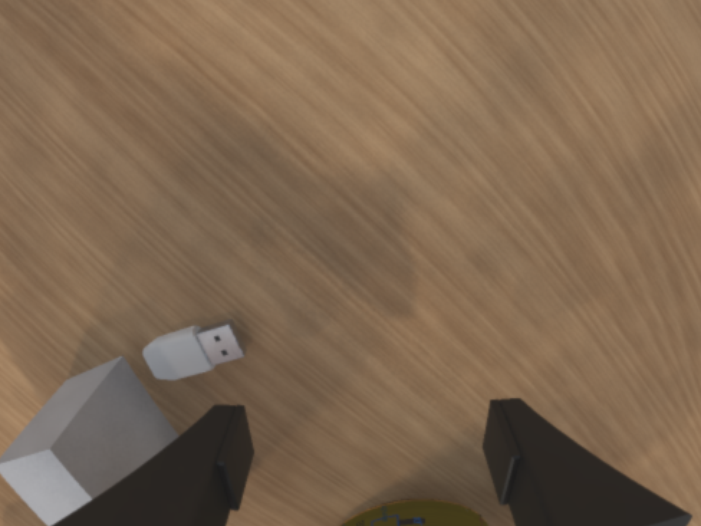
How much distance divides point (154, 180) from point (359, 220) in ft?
0.20

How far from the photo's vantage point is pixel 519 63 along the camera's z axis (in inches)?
4.47

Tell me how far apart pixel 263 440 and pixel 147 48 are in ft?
0.45

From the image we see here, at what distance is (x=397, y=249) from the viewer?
0.431ft

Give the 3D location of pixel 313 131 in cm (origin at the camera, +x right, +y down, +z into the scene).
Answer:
(-1.0, -3.6, 12.1)

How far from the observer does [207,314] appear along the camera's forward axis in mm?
138

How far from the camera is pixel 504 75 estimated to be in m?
0.12

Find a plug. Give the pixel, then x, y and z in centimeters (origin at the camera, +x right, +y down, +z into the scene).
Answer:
(194,349), at (-4.9, 2.7, 13.4)

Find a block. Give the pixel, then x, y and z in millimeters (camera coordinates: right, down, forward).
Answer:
(85, 441), at (-78, 51, 109)

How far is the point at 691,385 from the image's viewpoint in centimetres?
15.0

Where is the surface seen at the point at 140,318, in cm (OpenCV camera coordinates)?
(-7.0, 1.8, 13.9)

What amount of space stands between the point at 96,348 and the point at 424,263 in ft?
0.39

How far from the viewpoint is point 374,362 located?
0.14 meters

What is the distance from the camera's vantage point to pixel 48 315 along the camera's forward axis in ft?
0.46

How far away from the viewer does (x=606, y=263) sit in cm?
13.2

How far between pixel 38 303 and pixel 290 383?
0.10 meters
